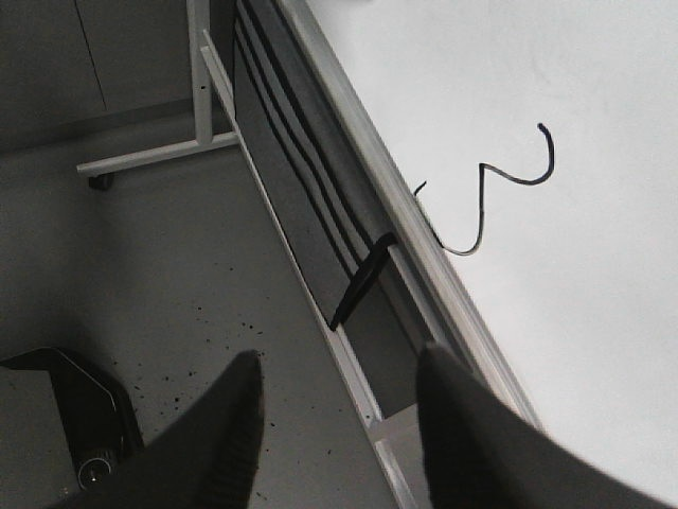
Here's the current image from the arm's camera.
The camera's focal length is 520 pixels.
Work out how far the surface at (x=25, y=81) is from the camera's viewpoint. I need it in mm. 1037 mm
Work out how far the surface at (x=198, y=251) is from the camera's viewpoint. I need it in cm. 118.7 cm
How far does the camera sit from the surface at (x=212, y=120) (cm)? 116.9 cm
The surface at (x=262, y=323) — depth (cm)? 113.4 cm
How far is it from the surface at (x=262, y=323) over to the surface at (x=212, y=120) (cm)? 46.8 cm
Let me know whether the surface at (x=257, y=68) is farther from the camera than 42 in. no
